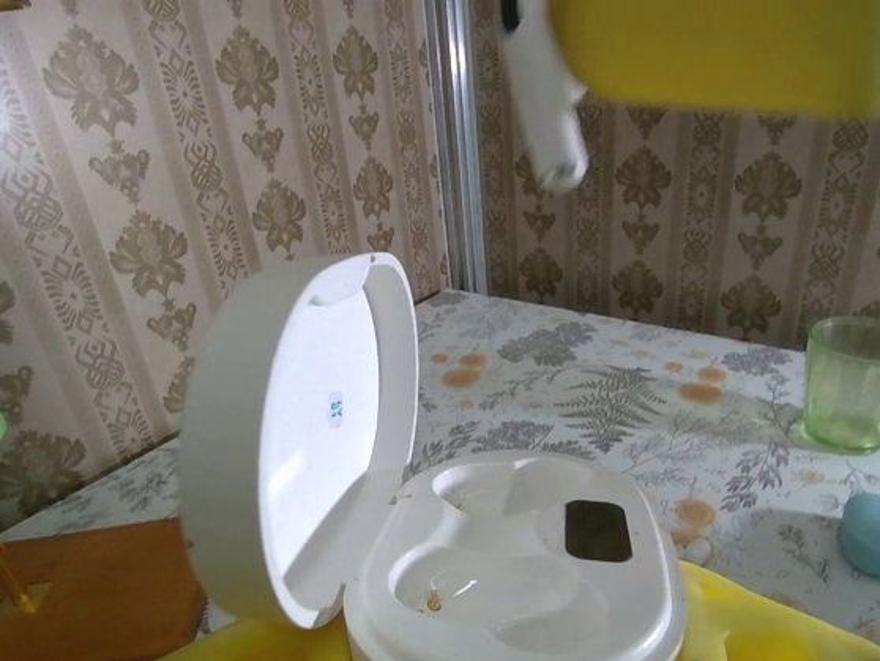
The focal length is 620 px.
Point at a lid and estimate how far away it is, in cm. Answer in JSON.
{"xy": [300, 417], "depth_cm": 7.9}
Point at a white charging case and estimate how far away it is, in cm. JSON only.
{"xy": [507, 587], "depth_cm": 7.0}
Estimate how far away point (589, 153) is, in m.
0.74
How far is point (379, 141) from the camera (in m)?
0.73
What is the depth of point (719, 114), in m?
0.65
